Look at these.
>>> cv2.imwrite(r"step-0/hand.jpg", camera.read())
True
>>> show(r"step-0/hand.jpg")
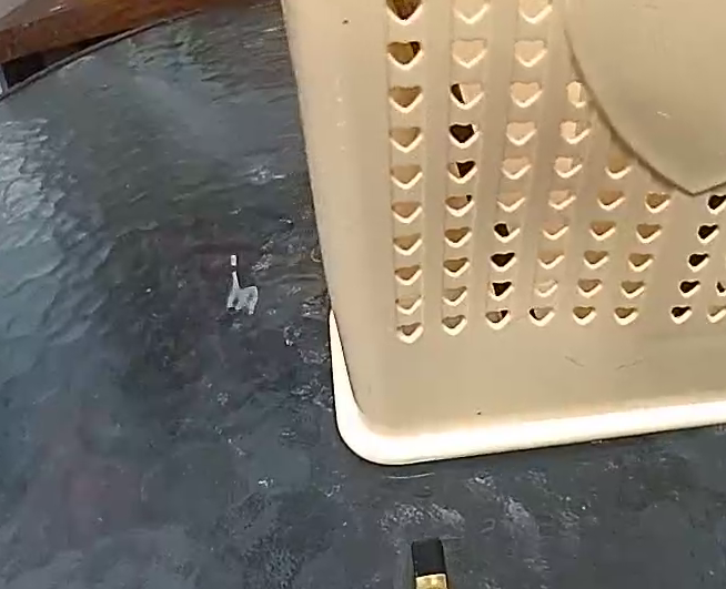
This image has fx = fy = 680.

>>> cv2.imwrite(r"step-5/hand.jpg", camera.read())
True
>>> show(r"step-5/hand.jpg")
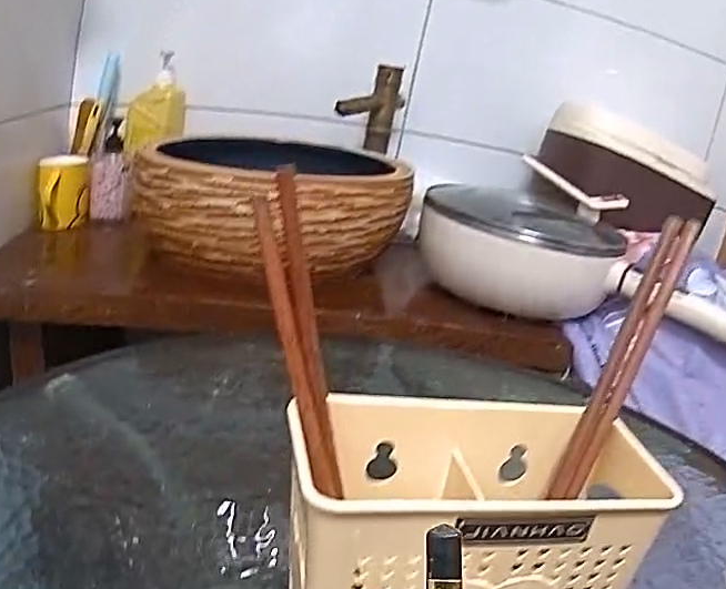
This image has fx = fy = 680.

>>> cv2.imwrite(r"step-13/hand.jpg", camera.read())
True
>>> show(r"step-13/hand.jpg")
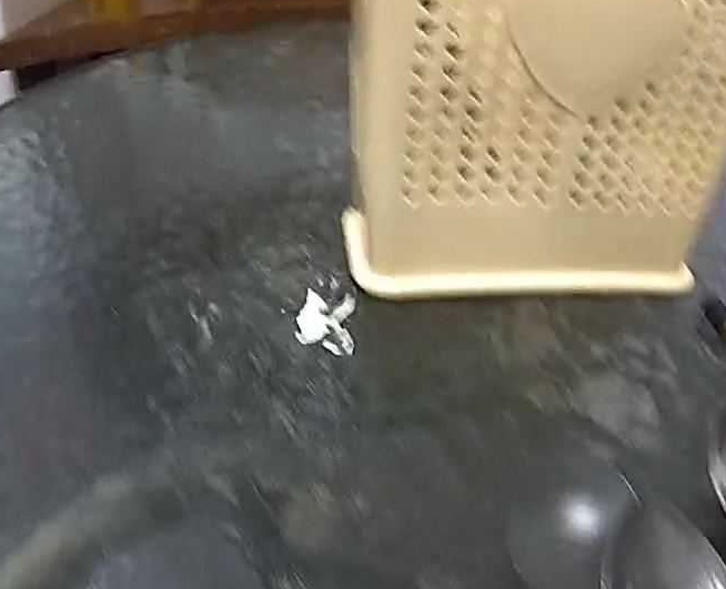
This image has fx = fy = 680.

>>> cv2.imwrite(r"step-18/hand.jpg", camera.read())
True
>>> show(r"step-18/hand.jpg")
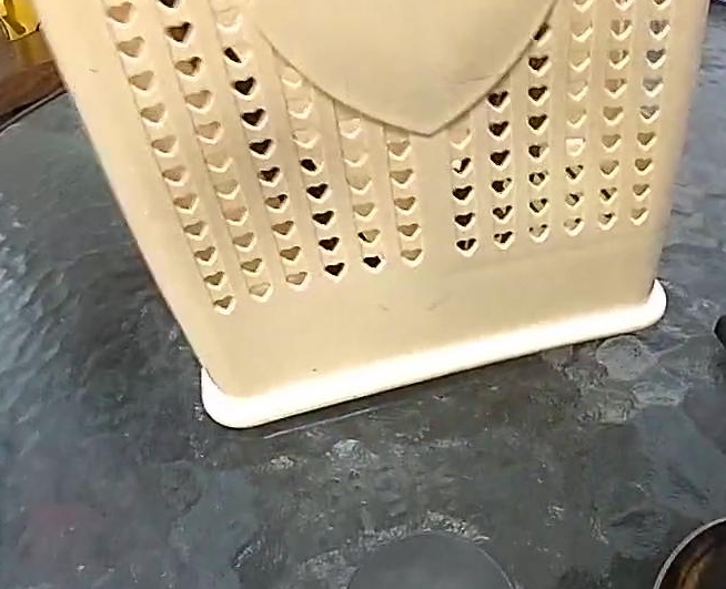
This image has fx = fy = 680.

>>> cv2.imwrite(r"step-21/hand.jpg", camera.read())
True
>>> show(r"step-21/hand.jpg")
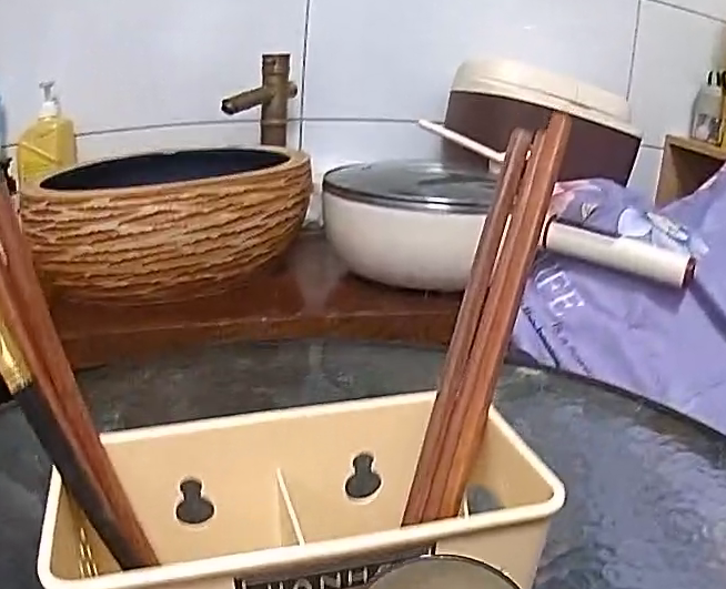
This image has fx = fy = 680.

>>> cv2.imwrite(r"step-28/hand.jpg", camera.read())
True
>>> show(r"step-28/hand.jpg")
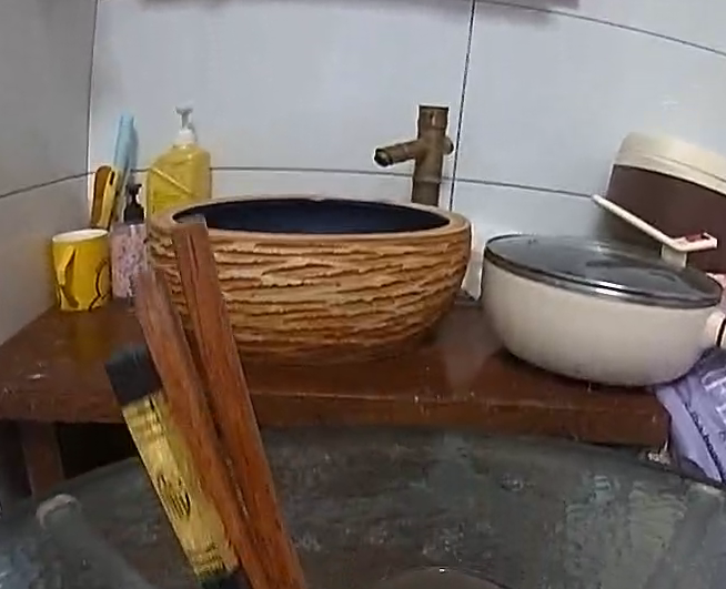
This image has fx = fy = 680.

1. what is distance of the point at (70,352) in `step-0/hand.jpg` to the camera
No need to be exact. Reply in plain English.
The depth is 8 inches.
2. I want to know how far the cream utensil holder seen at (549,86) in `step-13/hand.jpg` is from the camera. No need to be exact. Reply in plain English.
Approximately 8 inches.
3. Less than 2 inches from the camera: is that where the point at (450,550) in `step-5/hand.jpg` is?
No
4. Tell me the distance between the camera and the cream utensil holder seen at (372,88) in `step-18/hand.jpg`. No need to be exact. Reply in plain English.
I'd estimate 5 inches.
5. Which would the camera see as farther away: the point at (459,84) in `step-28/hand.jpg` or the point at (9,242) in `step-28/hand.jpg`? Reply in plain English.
The point at (459,84) in `step-28/hand.jpg` is the farther one.
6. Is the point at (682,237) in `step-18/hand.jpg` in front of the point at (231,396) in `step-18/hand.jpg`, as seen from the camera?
No
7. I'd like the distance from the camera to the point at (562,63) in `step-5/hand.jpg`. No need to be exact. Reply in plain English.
46 inches, roughly.
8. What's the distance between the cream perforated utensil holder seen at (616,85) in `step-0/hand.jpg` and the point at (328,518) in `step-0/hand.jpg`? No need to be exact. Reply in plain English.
~4 inches
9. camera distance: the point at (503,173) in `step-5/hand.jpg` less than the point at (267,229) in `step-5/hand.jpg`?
No
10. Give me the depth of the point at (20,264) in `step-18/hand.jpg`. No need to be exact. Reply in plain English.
I'd estimate 11 inches.
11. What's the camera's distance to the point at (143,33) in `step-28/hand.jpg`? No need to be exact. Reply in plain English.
Somewhere near 40 inches.
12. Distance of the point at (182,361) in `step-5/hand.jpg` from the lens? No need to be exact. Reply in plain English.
About 24 inches from the camera.
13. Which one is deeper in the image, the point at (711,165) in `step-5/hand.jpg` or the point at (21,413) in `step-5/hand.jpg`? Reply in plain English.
I think the point at (711,165) in `step-5/hand.jpg`.
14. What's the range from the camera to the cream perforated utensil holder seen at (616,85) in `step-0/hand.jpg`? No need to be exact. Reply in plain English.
The cream perforated utensil holder seen at (616,85) in `step-0/hand.jpg` sits about 4 inches away.
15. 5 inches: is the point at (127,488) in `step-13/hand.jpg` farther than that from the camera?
Yes
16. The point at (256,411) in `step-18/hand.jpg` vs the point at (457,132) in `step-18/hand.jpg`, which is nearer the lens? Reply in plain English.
The point at (457,132) in `step-18/hand.jpg` is closer.
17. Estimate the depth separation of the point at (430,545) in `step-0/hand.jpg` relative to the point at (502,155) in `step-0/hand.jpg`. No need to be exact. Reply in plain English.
By about 1 inch.
